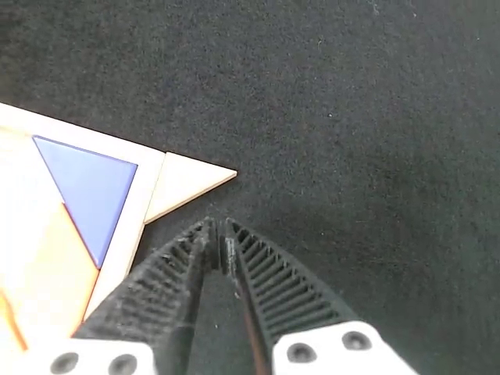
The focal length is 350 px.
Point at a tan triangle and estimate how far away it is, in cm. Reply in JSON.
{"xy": [186, 177], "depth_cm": 16.8}
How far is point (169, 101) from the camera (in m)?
0.184
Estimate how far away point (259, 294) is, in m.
0.093
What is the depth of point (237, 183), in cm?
17.9
